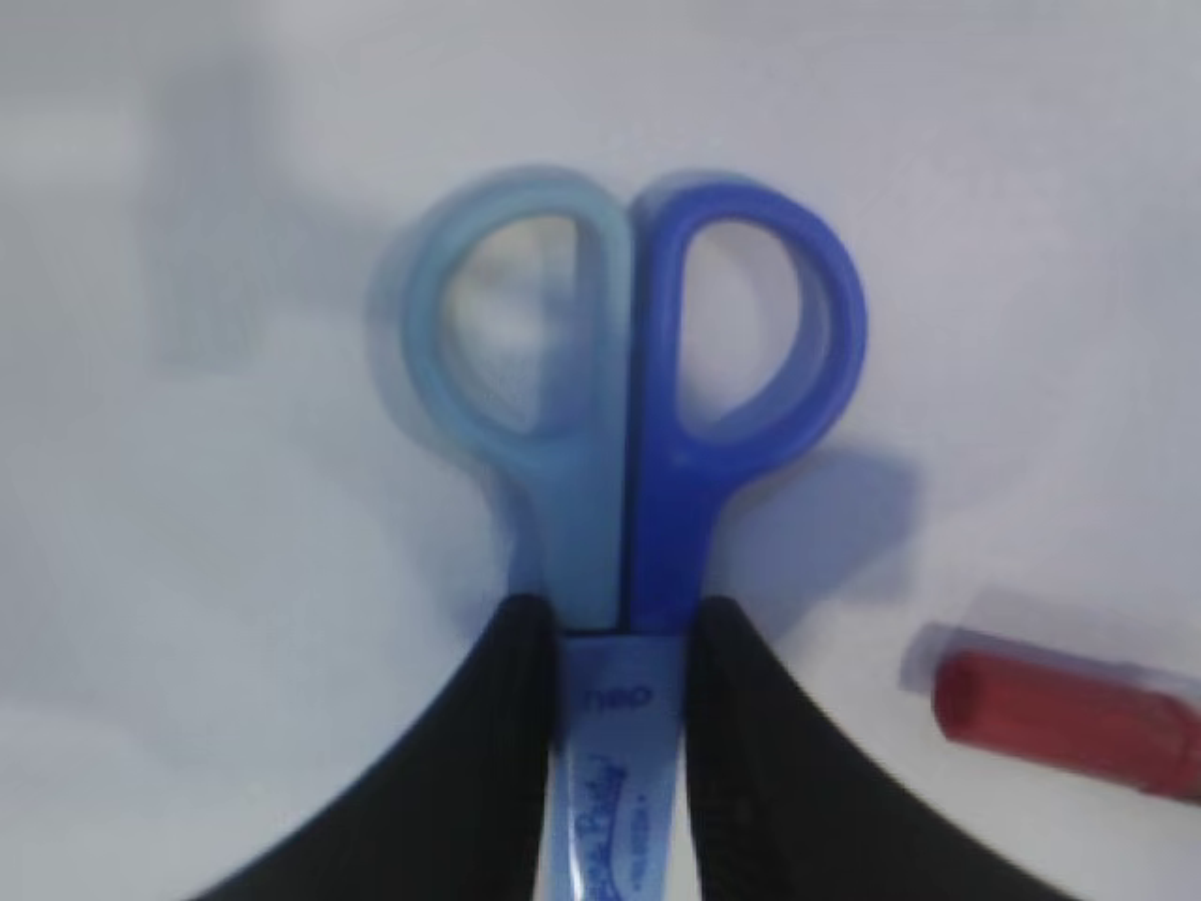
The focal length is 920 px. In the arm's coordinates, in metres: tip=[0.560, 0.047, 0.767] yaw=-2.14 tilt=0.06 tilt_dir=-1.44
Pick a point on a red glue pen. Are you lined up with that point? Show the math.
Red glue pen: pixel (1033, 712)
Where the gripper would land: (619, 662)
Error right in the picture ≈ 0.053 m
Error up in the picture ≈ -0.004 m
Picture right, in the arm's axes = (cos(yaw), sin(yaw)) = (cos(-2.14), sin(-2.14)) = (-0.539, -0.842)
Picture up, in the arm's axes = (-sin(yaw), cos(yaw)) = (0.842, -0.539)
Move = error right × picture right + error up × picture up = 0.053 × (-0.539, -0.842) + (-0.004) × (0.842, -0.539) = (-0.032, -0.042) m
Target = tip + move = (0.560, 0.047) + (-0.032, -0.042) = (0.528, 0.005) m
Length of the move = √((-0.032)² + (-0.042)²) = 0.053 m
Lined up (within 0.02 m)? 0.053 ≥ 0.02, so no
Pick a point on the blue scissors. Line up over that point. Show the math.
Blue scissors: pixel (627, 492)
Where the gripper would land: (619, 662)
Error right in the picture ≈ 0.001 m
Error up in the picture ≈ 0.024 m
Picture right, in the arm's axes = (cos(yaw), sin(yaw)) = (cos(-2.14), sin(-2.14)) = (-0.539, -0.842)
Picture up, in the arm's axes = (-sin(yaw), cos(yaw)) = (0.842, -0.539)
Move = error right × picture right + error up × picture up = 0.001 × (-0.539, -0.842) + 0.024 × (0.842, -0.539) = (0.020, -0.014) m
Target = tip + move = (0.560, 0.047) + (0.020, -0.014) = (0.580, 0.033) m
Length of the move = √(0.020² + (-0.014)²) = 0.024 m
Lined up already (within 0.02 m)? 0.024 ≥ 0.02, so no
